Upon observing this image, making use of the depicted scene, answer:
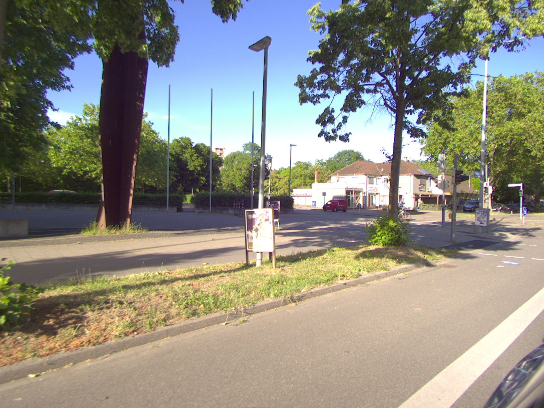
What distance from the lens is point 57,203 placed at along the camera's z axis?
25953mm

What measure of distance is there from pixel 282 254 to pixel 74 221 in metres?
12.0

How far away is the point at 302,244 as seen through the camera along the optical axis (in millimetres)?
11121

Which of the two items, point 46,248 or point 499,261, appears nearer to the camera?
point 46,248

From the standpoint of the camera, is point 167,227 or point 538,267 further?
point 167,227

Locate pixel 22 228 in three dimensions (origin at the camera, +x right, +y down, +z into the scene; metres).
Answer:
(-9.53, 0.91, 12.39)

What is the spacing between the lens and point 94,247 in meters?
8.64

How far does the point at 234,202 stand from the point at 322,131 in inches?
645

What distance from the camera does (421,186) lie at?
66.5 metres

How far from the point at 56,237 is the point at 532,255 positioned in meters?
14.3

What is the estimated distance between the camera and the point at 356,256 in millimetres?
8278

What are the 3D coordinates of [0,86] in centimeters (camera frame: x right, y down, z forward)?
(-305, -127, 362)

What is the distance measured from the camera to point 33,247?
8126 millimetres

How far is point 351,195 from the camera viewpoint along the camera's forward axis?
62.1 m

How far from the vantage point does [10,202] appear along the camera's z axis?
2516cm

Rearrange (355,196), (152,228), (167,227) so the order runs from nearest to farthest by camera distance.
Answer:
(152,228) < (167,227) < (355,196)

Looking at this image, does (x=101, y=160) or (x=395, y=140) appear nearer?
(x=395, y=140)

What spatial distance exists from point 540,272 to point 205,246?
806 centimetres

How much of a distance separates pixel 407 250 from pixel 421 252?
480 mm

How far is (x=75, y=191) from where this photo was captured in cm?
2701

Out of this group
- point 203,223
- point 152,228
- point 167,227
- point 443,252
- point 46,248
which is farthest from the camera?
point 203,223

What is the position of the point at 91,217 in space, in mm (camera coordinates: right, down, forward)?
(-6468, 452, 11749)

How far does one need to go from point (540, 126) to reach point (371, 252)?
115ft
